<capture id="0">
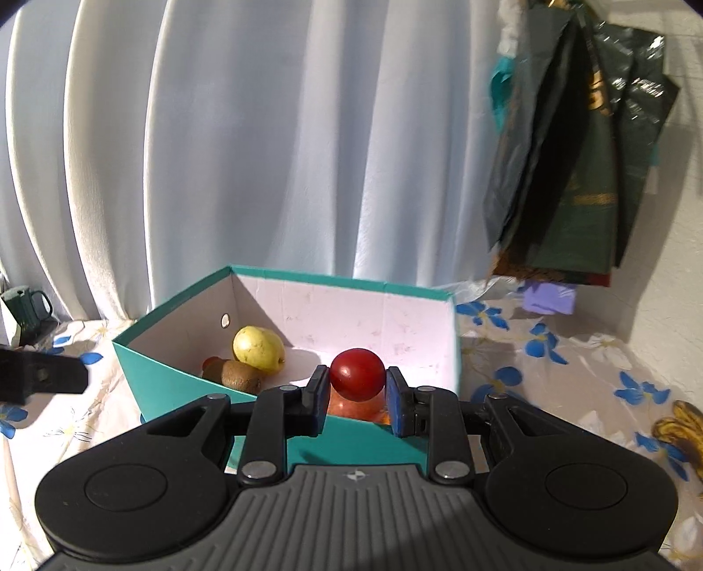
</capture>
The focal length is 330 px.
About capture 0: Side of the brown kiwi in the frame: left.
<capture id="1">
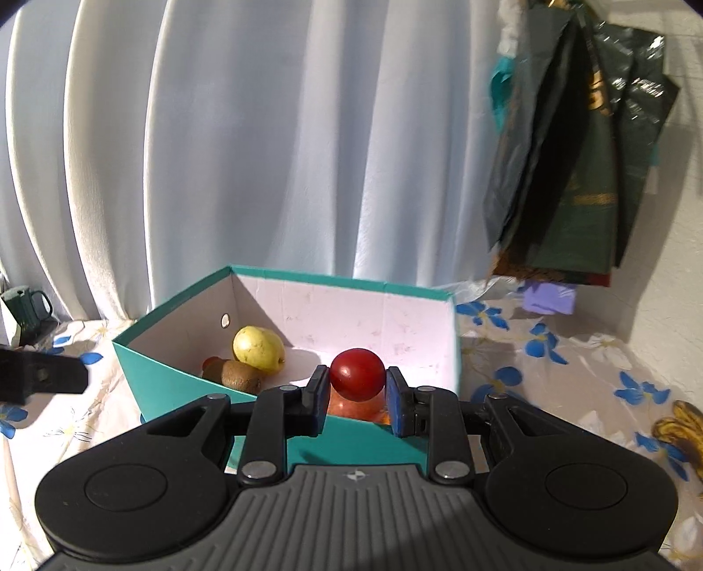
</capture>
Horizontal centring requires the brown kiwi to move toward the right.
